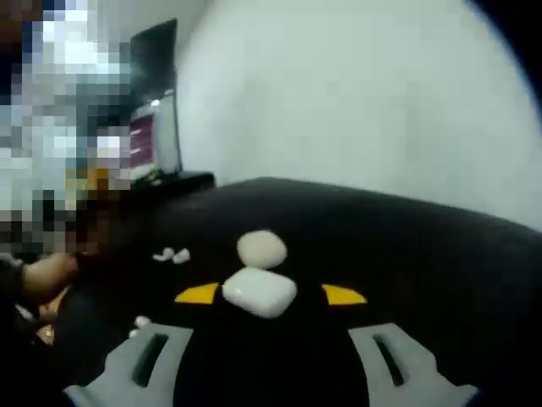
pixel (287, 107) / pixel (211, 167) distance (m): 0.75
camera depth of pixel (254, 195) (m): 0.49
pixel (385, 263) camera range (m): 0.16
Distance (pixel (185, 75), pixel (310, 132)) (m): 1.39
